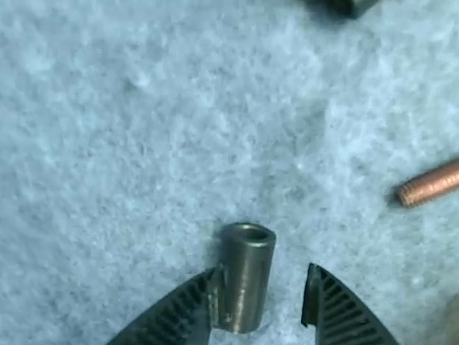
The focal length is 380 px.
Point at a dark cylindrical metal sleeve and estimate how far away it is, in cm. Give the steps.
Pixel: (247, 241)
Endpoints: (242, 332), (250, 223)
Apparent size = sqrt((250 - 242)**2 + (332 - 223)**2) = 109 px
Physical size ~ 3.5 cm
Depth = focal length * physical size / apparent size = 380 * 3.5 / 109 = 12.2 cm
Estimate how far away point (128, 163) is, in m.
0.13
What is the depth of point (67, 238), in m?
0.13
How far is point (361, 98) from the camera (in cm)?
12.3
